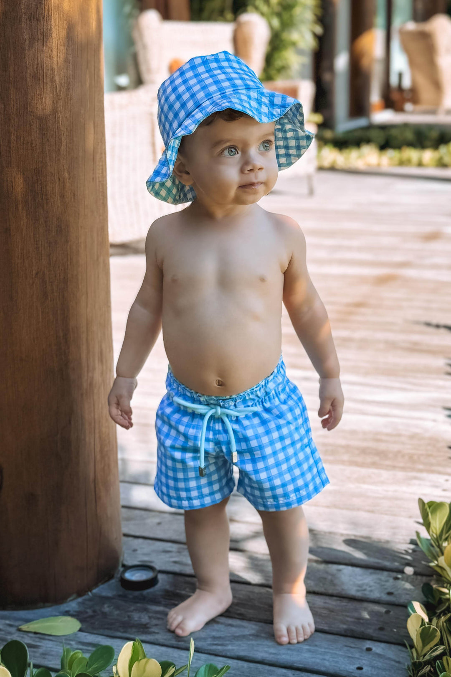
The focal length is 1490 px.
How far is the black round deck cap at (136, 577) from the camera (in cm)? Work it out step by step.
Edges: (120, 577), (157, 577)
True span ≈ 5.8 cm
Apparent span = 157 − 120 = 37 px
Distance from the camera = focal length × true span / apparent span = 1490 × 5.8 / 37 = 233.6 cm
